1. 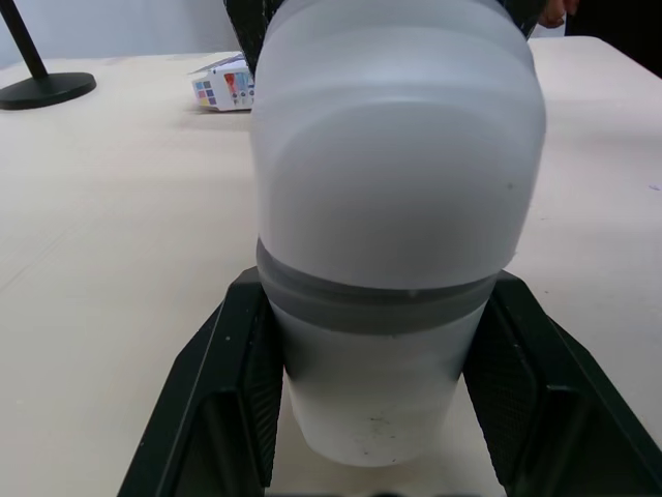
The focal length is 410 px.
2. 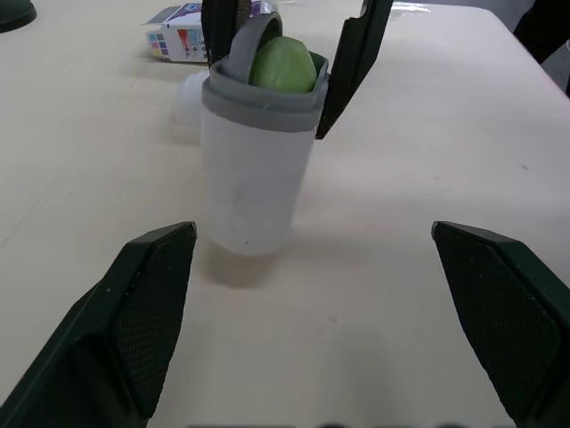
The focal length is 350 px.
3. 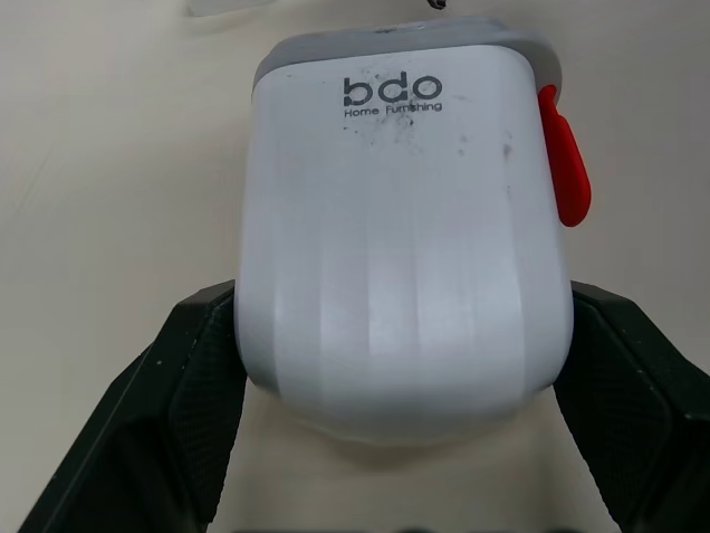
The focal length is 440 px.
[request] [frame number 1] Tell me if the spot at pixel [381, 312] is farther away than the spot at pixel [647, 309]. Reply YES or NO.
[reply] NO.
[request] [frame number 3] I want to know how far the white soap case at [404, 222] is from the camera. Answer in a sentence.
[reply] Seen from the camera, the white soap case at [404, 222] lies at a depth of 0.074 m.
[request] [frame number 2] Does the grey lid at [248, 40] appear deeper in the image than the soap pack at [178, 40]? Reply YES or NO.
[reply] NO.
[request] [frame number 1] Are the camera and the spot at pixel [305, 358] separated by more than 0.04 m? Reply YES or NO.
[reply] YES.
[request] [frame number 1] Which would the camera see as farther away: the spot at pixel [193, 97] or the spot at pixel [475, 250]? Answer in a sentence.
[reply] Measured from the camera, the farther of the spot at pixel [193, 97] and the spot at pixel [475, 250] is the spot at pixel [193, 97].
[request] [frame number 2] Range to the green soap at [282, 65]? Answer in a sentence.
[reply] The estimated depth of the green soap at [282, 65] from the camera is 0.124 m.
